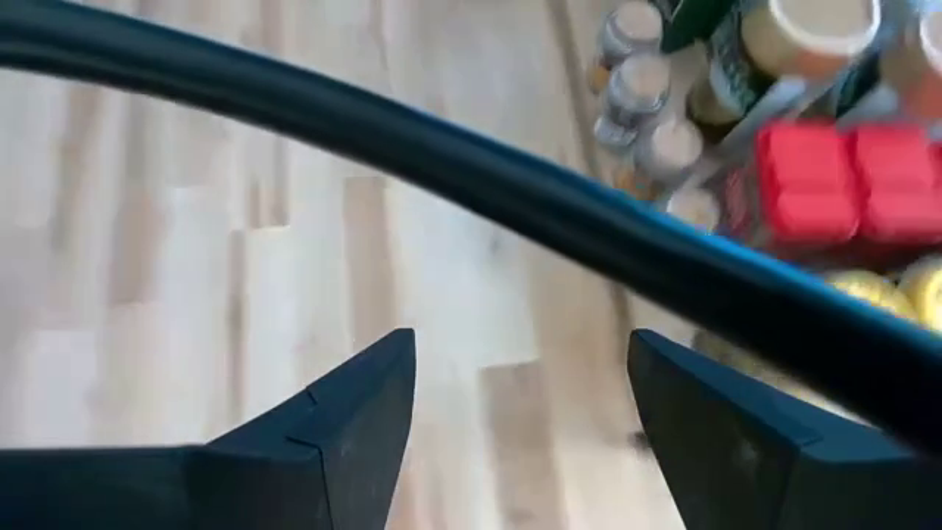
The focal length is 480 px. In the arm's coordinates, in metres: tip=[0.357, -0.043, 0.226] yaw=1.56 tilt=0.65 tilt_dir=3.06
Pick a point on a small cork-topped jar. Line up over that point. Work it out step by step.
Small cork-topped jar: pixel (655, 168)
Spot straight below the gripper: (477, 389)
Gap right in the image ≈ 0.100 m
Gap up in the image ≈ 0.122 m
Image right, in the arm's axes = (cos(yaw), sin(yaw)) = (cos(1.56), sin(1.56)) = (0.011, 1.000)
Image up, in the arm's axes = (-sin(yaw), cos(yaw)) = (-1.000, 0.011)
Move = gap right × image right + gap up × image up = 0.100 × (0.011, 1.000) + 0.122 × (-1.000, 0.011) = (-0.121, 0.101) m
New position = tip + move = (0.357, -0.043) + (-0.121, 0.101) = (0.236, 0.058) m
Length of the move = √((-0.121)² + 0.101²) = 0.158 m
Lined up already (within 0.02 m)? 0.158 ≥ 0.02, so no
